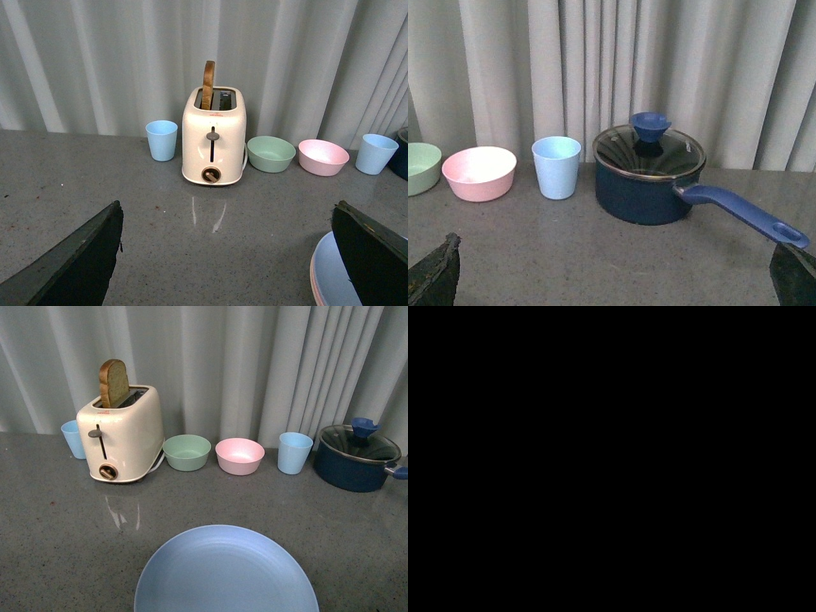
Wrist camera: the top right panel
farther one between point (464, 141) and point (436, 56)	Point (464, 141)
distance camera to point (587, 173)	68.4 cm
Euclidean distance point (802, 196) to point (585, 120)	39.1 cm
